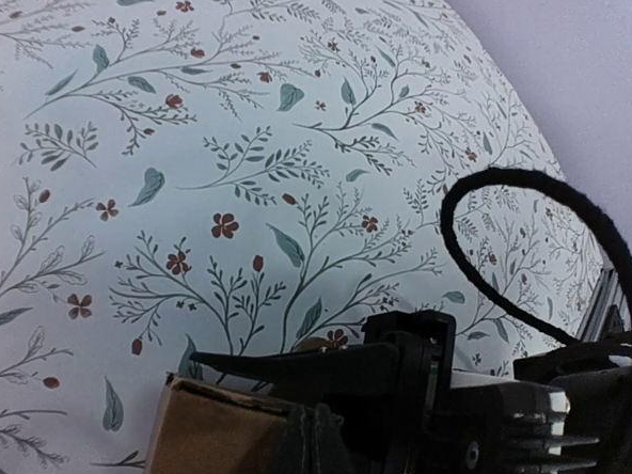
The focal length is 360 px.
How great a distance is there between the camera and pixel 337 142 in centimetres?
27.1

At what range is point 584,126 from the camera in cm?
47.7

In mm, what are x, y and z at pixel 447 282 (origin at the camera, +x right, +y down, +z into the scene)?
(105, 36, 276)

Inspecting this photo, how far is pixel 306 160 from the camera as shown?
0.825ft

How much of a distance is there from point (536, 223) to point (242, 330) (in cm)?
36.7

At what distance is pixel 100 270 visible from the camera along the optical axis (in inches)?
6.52

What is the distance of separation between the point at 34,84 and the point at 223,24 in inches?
6.29

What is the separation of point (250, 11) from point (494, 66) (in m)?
0.430

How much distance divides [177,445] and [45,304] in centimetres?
10.1

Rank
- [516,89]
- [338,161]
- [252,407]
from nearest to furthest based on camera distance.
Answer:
[252,407] → [338,161] → [516,89]

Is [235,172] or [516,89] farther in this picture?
[516,89]

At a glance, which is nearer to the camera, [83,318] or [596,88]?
[83,318]

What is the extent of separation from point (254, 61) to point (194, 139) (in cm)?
9.5

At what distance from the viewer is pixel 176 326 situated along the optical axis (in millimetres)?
175

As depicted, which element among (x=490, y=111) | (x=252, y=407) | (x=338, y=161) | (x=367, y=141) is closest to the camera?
(x=252, y=407)

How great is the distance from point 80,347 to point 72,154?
109mm

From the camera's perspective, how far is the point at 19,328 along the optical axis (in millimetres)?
135

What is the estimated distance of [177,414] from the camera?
11.4 centimetres

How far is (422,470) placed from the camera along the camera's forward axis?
11.4 centimetres

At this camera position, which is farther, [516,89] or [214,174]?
[516,89]

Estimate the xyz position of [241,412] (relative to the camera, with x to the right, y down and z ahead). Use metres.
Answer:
(-0.026, 0.062, 0.116)

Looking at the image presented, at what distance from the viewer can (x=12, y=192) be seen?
0.152 meters

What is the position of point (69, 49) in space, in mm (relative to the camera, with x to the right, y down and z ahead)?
(-173, -132, 192)
